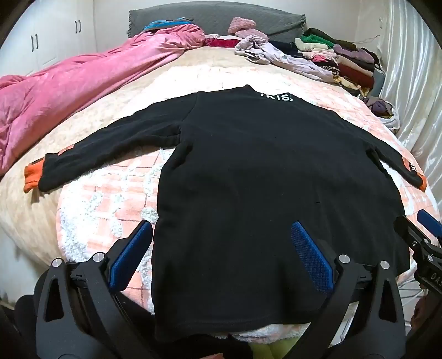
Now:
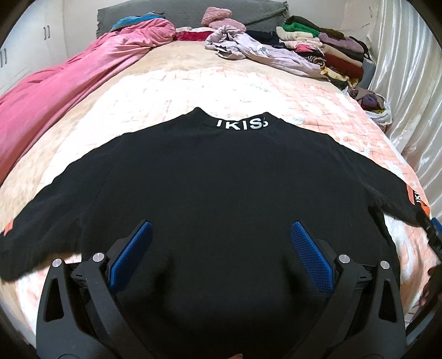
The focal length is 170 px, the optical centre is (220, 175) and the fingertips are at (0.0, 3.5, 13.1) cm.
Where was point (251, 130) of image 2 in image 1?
[282, 101]
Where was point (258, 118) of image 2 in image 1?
[287, 94]
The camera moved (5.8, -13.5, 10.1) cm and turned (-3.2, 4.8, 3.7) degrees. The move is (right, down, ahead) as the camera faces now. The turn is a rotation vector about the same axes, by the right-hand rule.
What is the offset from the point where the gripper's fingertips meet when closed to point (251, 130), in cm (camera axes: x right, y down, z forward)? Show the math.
Same point in image 1: (282, 101)
Lens distortion: too large to triangulate
Depth ≈ 25.9 cm
Right of the camera ≈ 4.8 cm
Down from the camera ≈ -7.2 cm
Offset = (right, down, depth) − fingertips = (4.8, -7.2, 25.9) − (0.0, 3.5, 13.1) = (4.8, -10.7, 12.8) cm
Between the fingers? no
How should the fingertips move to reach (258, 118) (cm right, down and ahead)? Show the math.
Same point in image 1: (287, 94)
Lens distortion: too large to triangulate
Depth ≈ 26.4 cm
Right of the camera ≈ 6.2 cm
Down from the camera ≈ -9.5 cm
Offset = (right, down, depth) − fingertips = (6.2, -9.5, 26.4) − (0.0, 3.5, 13.1) = (6.2, -13.0, 13.3) cm
Between the fingers? no
